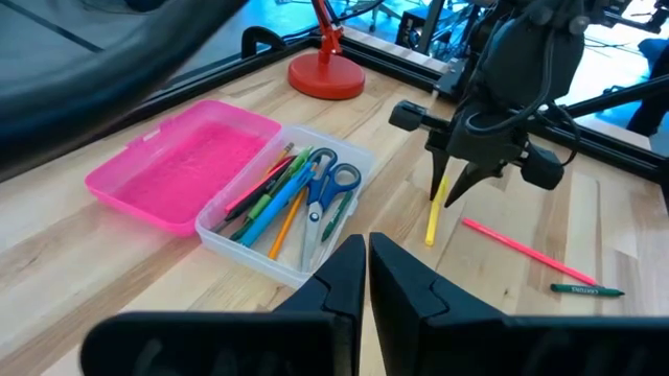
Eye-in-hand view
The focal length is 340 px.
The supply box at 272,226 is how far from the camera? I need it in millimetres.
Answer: It's about 376 millimetres away.
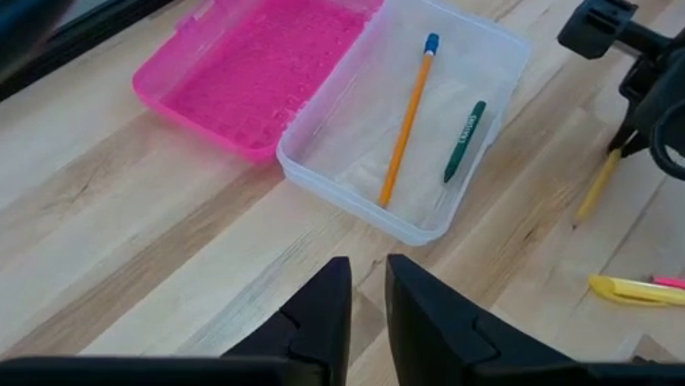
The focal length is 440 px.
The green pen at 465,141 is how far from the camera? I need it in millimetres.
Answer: It's about 361 millimetres away.
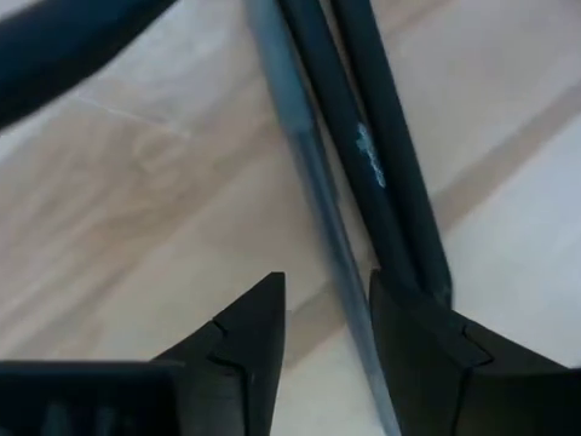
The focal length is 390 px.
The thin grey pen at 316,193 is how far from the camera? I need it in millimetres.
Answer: It's about 116 millimetres away.
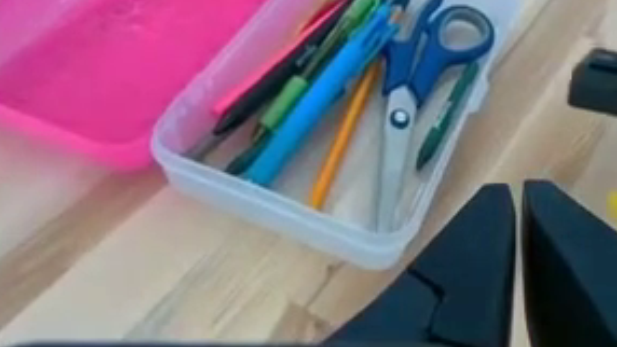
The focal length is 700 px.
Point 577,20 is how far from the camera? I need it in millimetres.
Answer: It's about 448 millimetres away.
